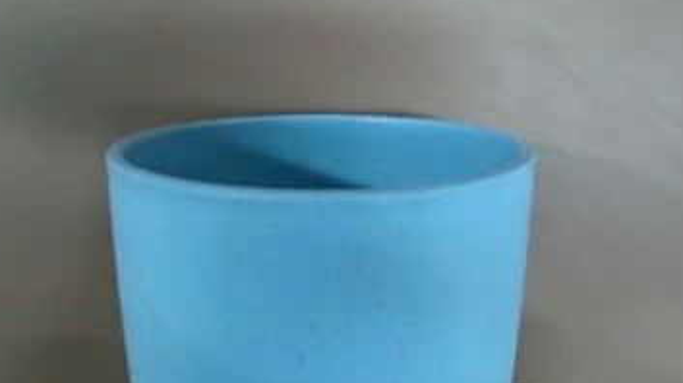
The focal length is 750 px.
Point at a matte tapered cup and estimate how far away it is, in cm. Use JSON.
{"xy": [322, 267], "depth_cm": 10.4}
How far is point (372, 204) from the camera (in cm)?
10.3
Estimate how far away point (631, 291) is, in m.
0.176
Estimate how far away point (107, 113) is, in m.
0.168
